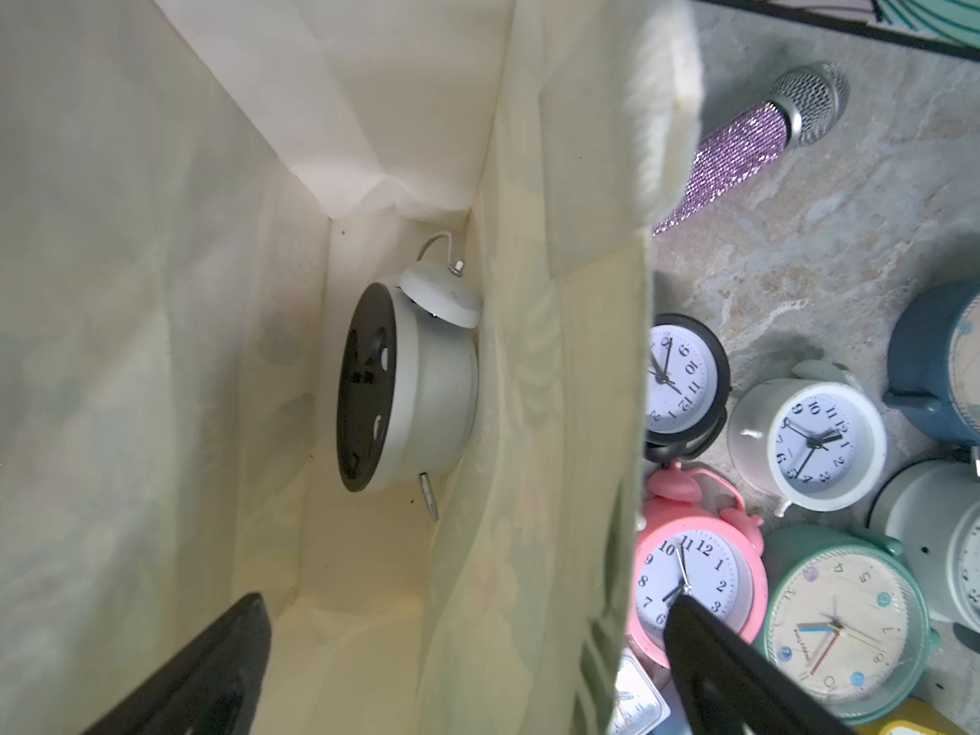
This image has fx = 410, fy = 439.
Is it false that the glittery microphone at x=740, y=144 sits right of the photo's centre?
no

Sweeping your eyes across from the left edge, would the glittery microphone at x=740, y=144 be seen after or before the midpoint?
after

